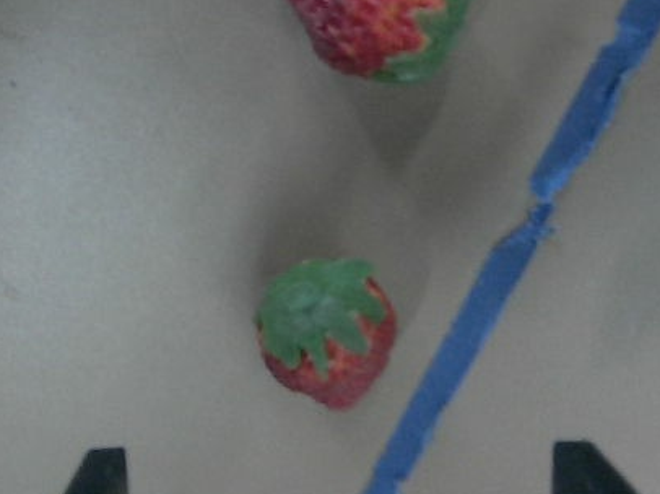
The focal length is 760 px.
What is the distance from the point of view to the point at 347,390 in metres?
0.17

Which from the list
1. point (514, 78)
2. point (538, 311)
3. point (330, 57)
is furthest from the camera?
point (538, 311)

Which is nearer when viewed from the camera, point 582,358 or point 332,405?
point 332,405

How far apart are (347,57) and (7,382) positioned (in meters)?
0.12

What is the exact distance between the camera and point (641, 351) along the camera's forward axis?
7.66 inches

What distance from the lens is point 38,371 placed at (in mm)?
190

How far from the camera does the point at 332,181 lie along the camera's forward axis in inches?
6.89

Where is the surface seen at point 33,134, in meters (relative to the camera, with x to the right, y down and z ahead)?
(-0.068, -0.026, 0.168)

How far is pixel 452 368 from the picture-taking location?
19.4cm

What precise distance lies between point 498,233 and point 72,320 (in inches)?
4.17

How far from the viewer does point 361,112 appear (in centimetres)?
16.9

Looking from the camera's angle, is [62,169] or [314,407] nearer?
[62,169]

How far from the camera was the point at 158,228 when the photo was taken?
17.8cm

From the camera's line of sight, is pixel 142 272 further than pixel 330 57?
Yes

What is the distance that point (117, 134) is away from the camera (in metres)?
0.17

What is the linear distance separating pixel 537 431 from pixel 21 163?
0.14 metres

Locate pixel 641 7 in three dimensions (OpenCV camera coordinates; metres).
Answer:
(0.067, -0.051, 0.163)

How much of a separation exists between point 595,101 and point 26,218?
134mm

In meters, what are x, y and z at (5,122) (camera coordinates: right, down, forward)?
(-0.074, -0.028, 0.167)

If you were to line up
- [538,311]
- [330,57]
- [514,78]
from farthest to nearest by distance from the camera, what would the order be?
1. [538,311]
2. [514,78]
3. [330,57]

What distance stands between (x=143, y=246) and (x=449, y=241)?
0.07 meters

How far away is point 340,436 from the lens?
20.1 centimetres

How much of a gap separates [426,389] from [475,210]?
0.05m
